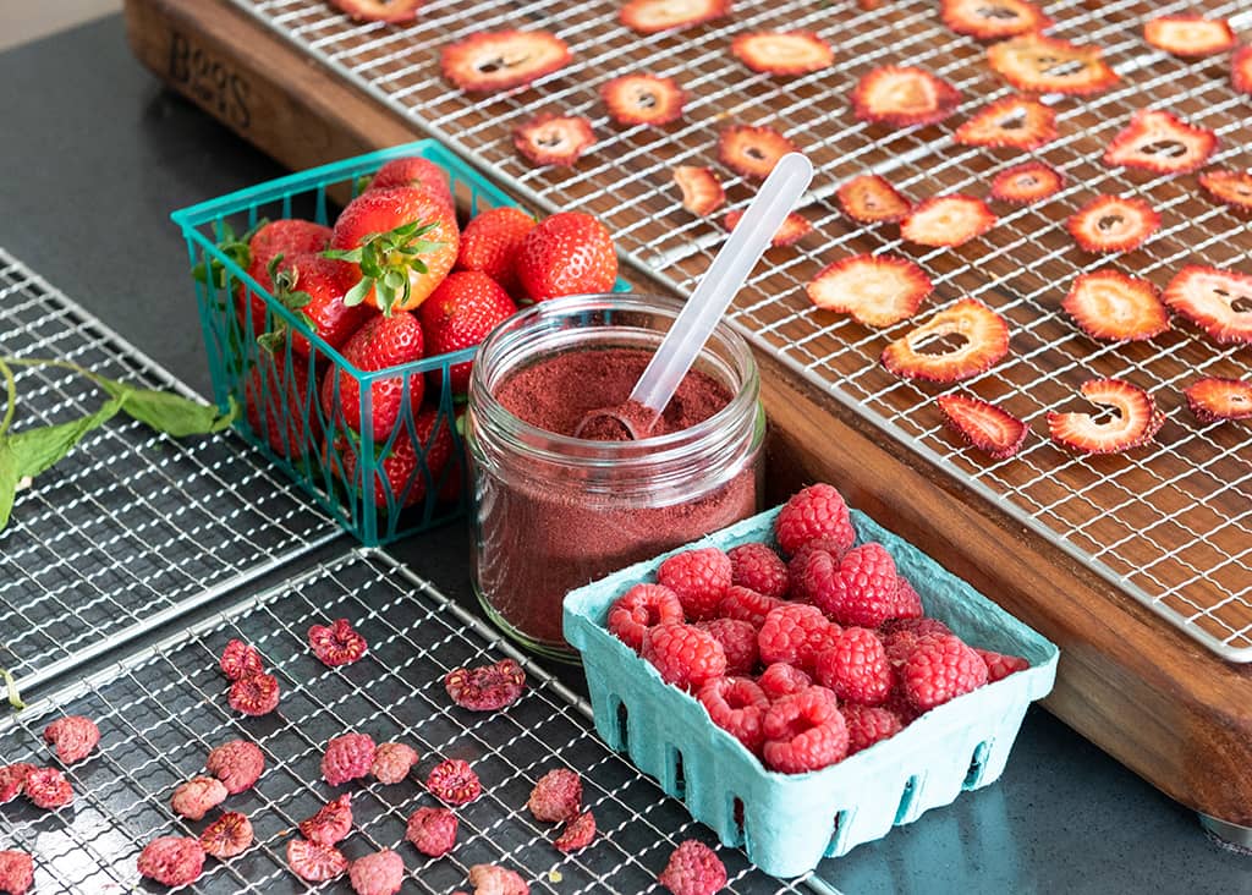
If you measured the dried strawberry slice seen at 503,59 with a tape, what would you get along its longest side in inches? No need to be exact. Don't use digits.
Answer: two inches
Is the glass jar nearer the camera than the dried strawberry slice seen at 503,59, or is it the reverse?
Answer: the glass jar
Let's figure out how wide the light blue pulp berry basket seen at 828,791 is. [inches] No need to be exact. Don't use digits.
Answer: four inches
